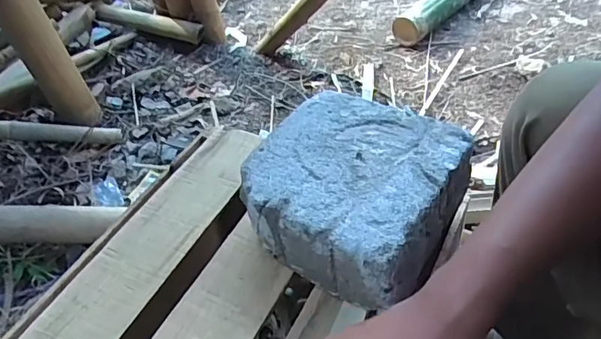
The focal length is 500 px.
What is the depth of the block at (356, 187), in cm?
51.6
